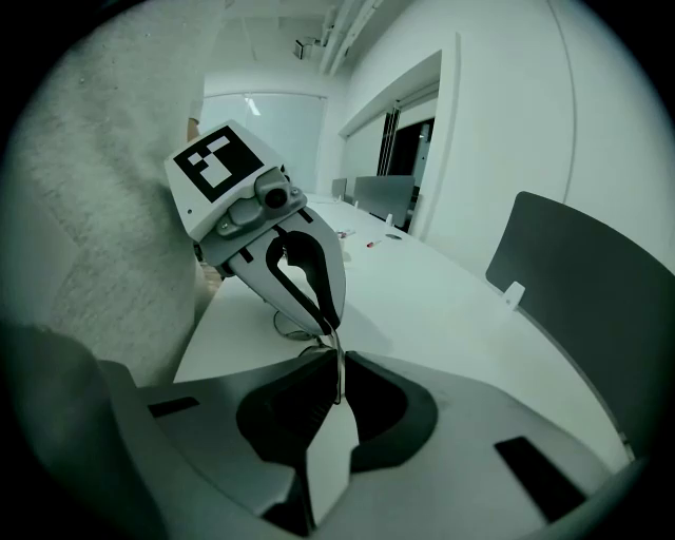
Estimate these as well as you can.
Along the viewing direction, how far away is pixel column 208, row 309? [meters]
0.180 metres
Tell me which of pixel column 371, row 242 and pixel column 277, row 232 sits nearer to the lens.
Pixel column 277, row 232
What's the as-the-crow-flies distance from pixel column 378, row 193 to pixel column 320, row 322? [meters]
0.995 metres
Estimate the distance between the camera and pixel column 378, row 193. [meters]
0.923 metres
